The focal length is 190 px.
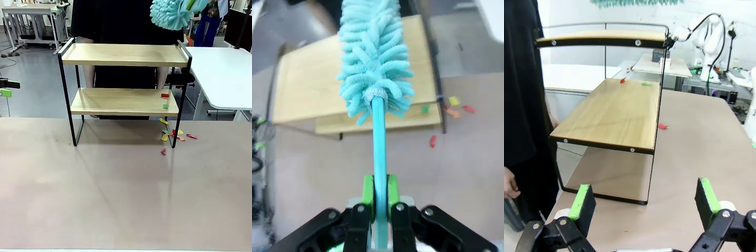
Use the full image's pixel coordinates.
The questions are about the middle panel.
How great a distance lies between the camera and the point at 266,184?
194.7 centimetres

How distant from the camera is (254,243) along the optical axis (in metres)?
1.60

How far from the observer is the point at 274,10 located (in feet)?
9.01

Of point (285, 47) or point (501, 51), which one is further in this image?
point (285, 47)

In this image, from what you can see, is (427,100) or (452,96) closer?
(427,100)

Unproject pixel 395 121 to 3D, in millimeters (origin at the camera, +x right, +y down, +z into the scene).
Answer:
(48, -14, 512)

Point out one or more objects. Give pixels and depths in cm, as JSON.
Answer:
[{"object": "fluffy teal duster", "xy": [373, 57], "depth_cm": 14.9}]

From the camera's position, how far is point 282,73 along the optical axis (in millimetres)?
448

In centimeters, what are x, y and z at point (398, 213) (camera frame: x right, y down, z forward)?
(1.2, 4.9, 9.9)

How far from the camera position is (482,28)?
56.04 inches

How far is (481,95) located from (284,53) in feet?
7.32

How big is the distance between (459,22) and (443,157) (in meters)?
1.52

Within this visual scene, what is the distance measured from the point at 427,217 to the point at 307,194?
0.78m

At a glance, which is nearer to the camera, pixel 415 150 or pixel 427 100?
pixel 427 100

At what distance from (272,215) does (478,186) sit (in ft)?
7.39

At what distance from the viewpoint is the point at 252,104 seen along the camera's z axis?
232.7 cm

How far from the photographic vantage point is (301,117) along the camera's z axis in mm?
393

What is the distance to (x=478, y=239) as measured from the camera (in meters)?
0.07
